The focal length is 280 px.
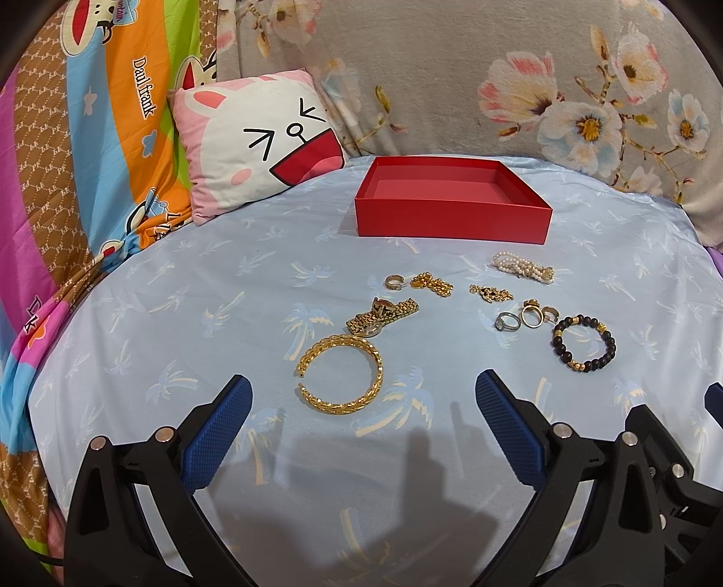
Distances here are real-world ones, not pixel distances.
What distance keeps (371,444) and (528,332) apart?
145 mm

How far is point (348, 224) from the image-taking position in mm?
365

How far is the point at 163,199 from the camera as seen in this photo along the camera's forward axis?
44.3 cm

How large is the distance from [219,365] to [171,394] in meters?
0.05

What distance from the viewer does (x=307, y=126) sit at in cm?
49.7

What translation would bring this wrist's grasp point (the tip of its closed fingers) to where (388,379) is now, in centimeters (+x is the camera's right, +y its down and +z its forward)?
(1.8, 2.0, 4.2)

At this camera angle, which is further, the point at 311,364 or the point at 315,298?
the point at 315,298

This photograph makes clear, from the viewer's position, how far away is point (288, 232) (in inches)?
14.22

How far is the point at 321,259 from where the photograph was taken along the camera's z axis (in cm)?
29.7

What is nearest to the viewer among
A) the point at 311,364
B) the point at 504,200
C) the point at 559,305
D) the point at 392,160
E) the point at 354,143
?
the point at 311,364

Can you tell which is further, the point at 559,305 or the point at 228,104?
the point at 228,104

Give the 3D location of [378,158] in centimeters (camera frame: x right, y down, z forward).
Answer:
(3.2, -25.5, 48.2)

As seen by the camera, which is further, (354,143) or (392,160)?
(354,143)

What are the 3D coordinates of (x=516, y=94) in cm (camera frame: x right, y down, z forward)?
(32.2, -41.5, 39.9)

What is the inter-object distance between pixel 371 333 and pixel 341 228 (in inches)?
7.74

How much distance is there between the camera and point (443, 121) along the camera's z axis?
1.701 ft

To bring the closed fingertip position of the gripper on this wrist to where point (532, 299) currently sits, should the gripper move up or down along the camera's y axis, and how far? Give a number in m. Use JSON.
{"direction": "up", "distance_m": 0.030}

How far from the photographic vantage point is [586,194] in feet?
1.26

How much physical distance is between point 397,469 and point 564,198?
0.52 meters

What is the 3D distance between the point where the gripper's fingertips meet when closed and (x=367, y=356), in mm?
58

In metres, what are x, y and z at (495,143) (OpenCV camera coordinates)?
(0.301, -0.338, 0.510)

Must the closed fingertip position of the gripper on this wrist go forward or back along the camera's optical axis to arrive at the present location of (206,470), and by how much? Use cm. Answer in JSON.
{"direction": "back", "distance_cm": 6.6}

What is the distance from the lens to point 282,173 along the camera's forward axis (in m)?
0.49

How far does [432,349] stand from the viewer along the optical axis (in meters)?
0.19

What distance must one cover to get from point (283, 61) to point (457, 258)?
0.71 meters

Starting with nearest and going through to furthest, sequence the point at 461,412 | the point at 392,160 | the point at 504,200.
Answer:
the point at 461,412 < the point at 504,200 < the point at 392,160

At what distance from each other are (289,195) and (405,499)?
51.7 centimetres
